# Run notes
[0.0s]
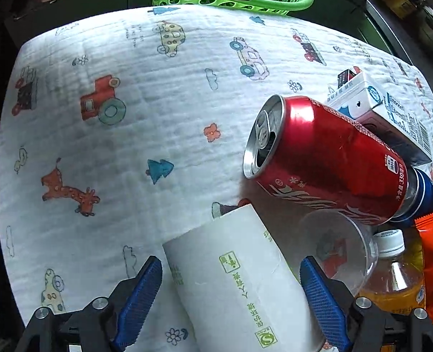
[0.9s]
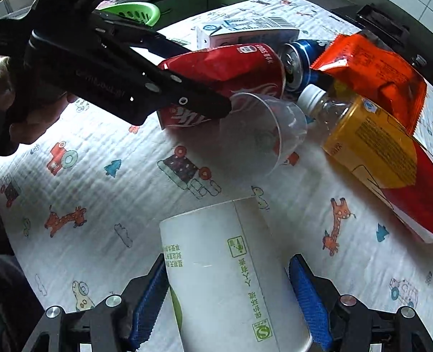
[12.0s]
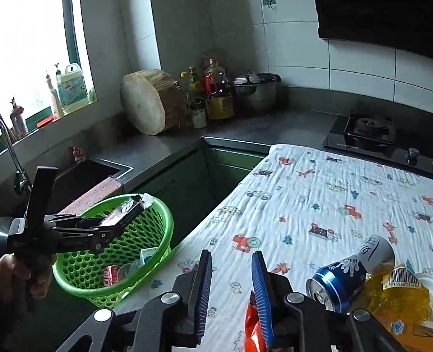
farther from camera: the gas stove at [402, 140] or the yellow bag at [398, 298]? The gas stove.
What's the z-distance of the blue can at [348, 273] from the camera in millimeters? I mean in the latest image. 179 mm.
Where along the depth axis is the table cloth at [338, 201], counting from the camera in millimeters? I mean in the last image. 378 mm.
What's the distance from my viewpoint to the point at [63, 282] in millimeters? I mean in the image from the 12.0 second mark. 278 mm.
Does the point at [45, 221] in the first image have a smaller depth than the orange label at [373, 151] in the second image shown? Yes.
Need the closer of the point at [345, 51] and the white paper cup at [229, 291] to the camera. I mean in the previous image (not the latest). The white paper cup at [229, 291].
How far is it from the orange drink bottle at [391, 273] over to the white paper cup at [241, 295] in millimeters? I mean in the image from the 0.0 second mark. 139 mm.
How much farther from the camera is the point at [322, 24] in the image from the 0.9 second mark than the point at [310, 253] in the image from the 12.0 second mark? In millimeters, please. 71 mm.
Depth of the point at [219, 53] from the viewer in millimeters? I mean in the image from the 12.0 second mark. 1138 mm.
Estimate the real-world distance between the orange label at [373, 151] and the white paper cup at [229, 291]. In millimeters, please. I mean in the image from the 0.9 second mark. 146 mm.
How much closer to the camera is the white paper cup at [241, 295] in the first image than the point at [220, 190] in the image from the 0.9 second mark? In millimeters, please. 95 mm.
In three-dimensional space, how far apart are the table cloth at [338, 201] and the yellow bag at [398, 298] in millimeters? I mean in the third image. 260 mm.
